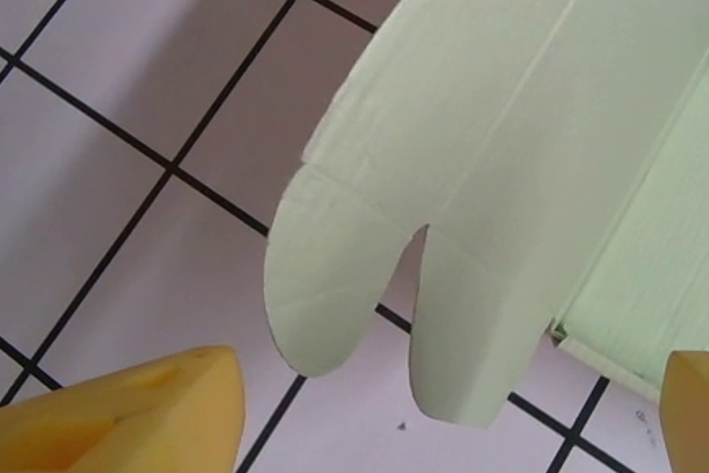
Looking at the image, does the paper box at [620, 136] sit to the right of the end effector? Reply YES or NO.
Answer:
YES
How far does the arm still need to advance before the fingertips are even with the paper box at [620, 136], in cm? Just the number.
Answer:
12.1
